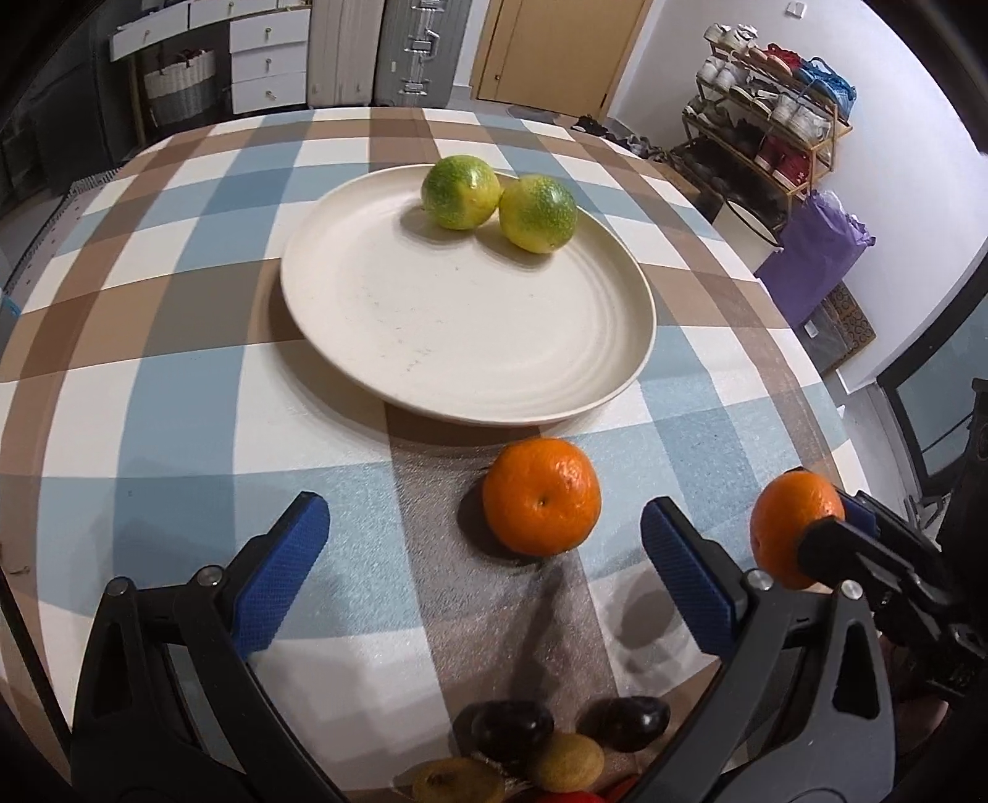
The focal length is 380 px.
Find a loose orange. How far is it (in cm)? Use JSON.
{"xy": [542, 498], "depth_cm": 11.8}
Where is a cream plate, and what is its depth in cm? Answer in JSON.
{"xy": [383, 322], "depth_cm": 17.9}
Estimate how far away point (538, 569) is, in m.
0.135
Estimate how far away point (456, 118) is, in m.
0.377
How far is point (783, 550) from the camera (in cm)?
8.1
